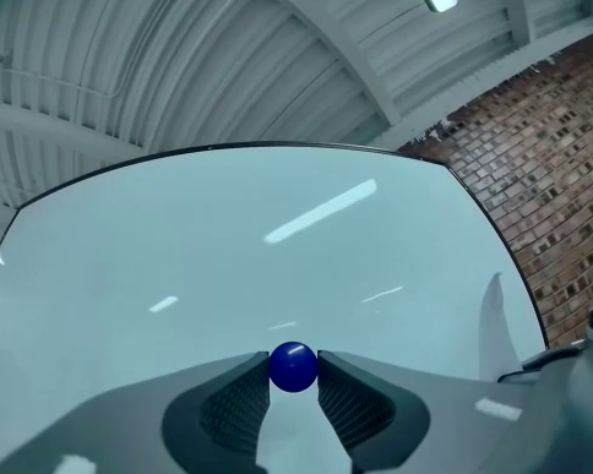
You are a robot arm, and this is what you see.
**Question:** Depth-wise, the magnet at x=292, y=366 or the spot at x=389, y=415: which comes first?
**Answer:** the spot at x=389, y=415

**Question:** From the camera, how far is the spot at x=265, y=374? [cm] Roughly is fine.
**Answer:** ~8 cm

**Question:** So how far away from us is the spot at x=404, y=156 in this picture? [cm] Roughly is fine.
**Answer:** ~38 cm

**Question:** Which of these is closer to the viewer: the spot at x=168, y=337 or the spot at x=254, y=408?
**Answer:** the spot at x=254, y=408

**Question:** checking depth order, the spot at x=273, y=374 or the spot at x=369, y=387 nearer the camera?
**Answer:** the spot at x=369, y=387

